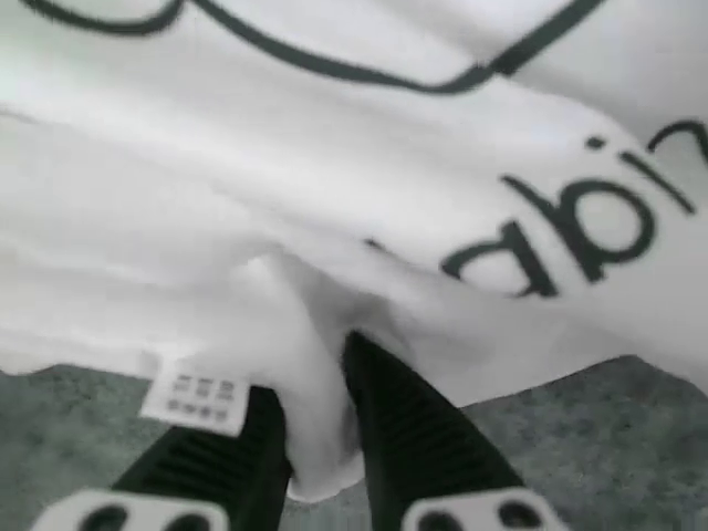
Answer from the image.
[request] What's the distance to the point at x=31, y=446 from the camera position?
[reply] Looks like 15.1 cm.
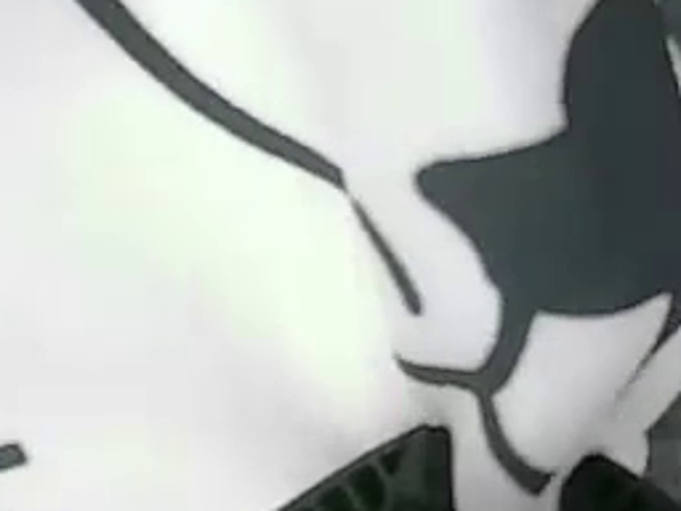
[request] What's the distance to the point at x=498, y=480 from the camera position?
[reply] Looks like 12.2 cm.
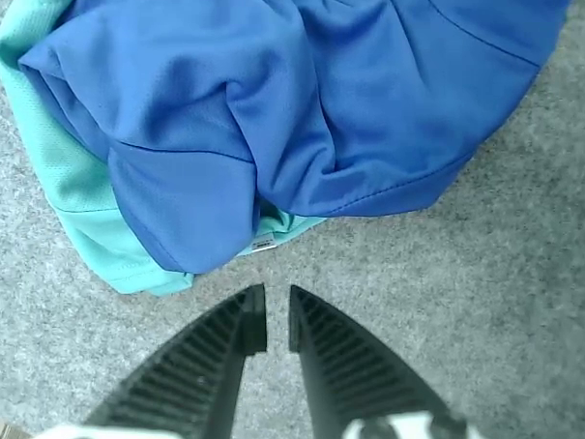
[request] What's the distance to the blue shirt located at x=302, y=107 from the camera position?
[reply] Looks like 20.0 cm.
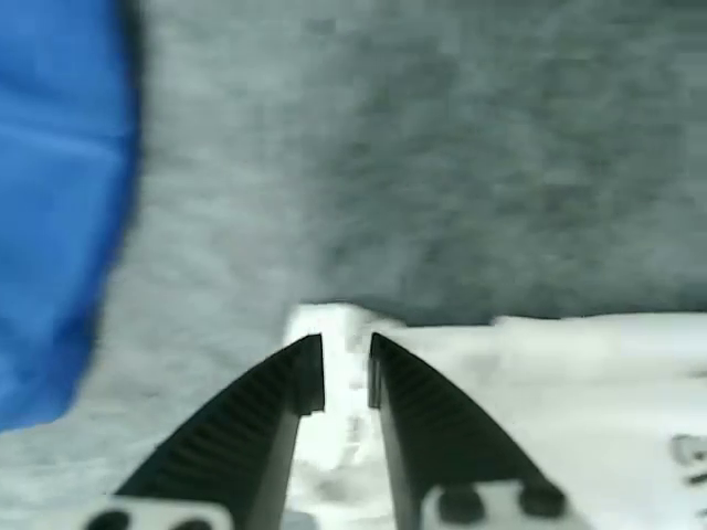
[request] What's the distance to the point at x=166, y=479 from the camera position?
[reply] Looks like 8.3 cm.
